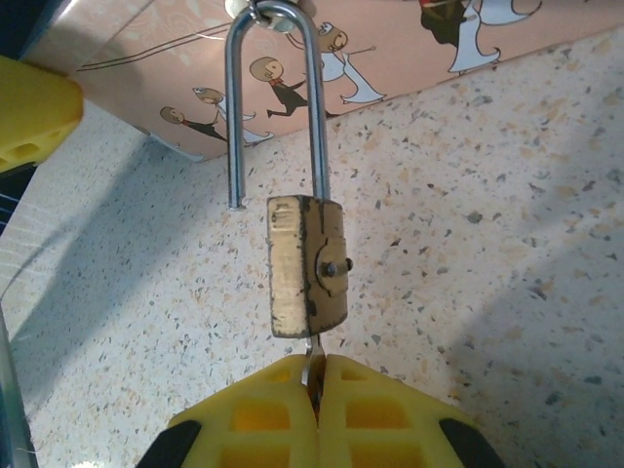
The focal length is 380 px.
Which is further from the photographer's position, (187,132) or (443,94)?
(187,132)

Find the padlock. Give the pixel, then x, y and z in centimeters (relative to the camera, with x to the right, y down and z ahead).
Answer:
(307, 263), at (-0.1, 0.5, 7.2)

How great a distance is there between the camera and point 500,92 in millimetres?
107

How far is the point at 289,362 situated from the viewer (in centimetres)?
8.6

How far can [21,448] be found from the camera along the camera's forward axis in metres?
0.224

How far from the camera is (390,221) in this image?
116mm

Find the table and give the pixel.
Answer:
(487, 244)

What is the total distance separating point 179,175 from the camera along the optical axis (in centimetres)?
21.7

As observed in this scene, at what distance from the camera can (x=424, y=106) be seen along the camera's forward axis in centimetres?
12.3

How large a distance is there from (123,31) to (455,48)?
0.336 ft

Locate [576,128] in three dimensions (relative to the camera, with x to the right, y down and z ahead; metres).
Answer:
(0.064, -0.027, 0.091)

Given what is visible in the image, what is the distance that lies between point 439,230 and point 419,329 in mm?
27

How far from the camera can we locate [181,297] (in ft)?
0.566

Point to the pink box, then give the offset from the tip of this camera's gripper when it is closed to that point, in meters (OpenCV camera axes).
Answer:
[146, 78], offset (-0.063, -0.094, 0.048)

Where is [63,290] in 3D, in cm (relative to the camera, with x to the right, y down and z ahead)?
(-18.0, 3.7, 27.2)

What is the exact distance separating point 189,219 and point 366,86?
0.112 m

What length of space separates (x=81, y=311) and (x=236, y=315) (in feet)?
0.499

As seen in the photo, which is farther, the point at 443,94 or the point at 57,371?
the point at 57,371

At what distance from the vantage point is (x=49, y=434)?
0.209m

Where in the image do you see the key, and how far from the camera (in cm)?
(312,353), 8.4 cm

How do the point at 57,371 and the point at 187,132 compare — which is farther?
the point at 57,371
